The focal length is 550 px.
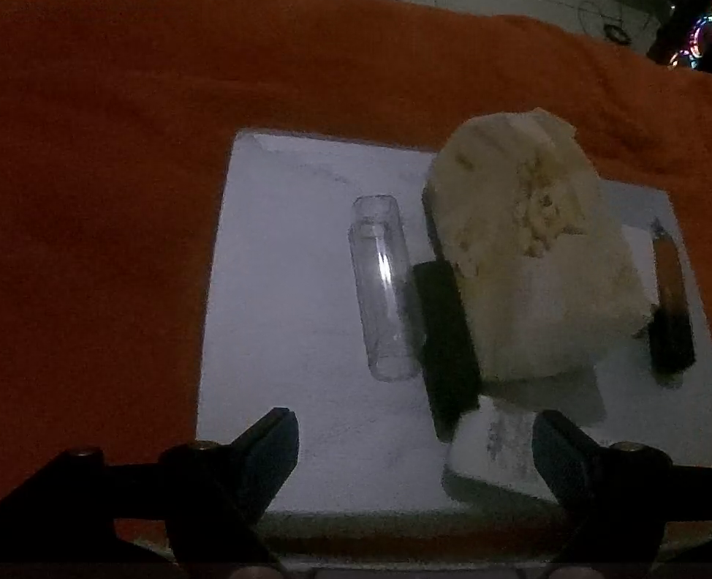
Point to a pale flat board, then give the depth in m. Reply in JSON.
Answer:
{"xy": [275, 311], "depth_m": 0.315}

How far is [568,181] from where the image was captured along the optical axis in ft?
0.884

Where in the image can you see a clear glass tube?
(382, 288)

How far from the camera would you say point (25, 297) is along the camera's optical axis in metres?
0.322

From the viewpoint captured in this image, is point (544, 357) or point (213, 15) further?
point (213, 15)

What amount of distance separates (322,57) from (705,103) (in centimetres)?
43.6

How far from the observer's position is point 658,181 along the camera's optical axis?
44.8 cm

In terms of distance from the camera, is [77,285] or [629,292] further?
[77,285]

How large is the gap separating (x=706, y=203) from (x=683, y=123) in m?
0.106

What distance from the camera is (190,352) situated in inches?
12.77

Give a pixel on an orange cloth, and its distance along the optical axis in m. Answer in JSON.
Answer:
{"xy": [19, 151], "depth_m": 0.372}

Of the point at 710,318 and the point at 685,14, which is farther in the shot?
the point at 685,14

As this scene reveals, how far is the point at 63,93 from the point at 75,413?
0.277 m

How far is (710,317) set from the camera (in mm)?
388

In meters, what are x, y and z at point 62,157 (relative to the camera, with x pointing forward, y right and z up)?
(0.375, -0.232, 0.101)

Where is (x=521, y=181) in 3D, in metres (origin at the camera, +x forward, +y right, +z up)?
(0.285, 0.090, 0.060)

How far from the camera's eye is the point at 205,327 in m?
0.306

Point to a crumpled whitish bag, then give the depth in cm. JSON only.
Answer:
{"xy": [531, 244], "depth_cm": 27.1}

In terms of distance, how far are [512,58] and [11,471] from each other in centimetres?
54.1

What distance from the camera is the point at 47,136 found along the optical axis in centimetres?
38.2

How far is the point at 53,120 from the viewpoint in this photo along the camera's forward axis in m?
0.389
